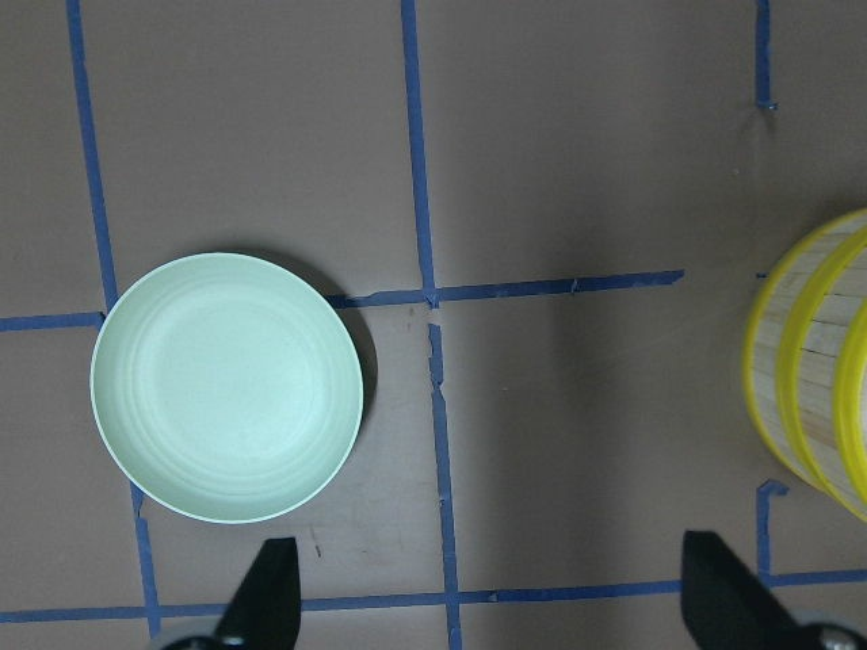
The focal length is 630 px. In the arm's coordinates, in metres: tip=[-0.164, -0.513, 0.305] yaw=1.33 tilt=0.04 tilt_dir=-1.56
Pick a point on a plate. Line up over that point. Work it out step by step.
Plate: at (226, 386)
Going straight down, the gripper lands at: (470, 355)
Gap right in the image ≈ -0.184 m
Gap up in the image ≈ -0.023 m
Image right, in the arm's axes = (cos(yaw), sin(yaw)) = (cos(1.33), sin(1.33)) = (0.238, 0.971)
Image up, in the arm's axes = (-sin(yaw), cos(yaw)) = (-0.971, 0.238)
Move = gap right * image right + gap up * image up = -0.184 * (0.238, 0.971) + (-0.023) * (-0.971, 0.238) = (-0.021, -0.184) m
Goal = tip + move = (-0.164, -0.513) + (-0.021, -0.184) = (-0.185, -0.697) m
Length of the move = sqrt((-0.021)^2 + (-0.184)^2) = 0.185 m
Lined up before the move (within 0.02 m)? 0.185 >= 0.02, so no
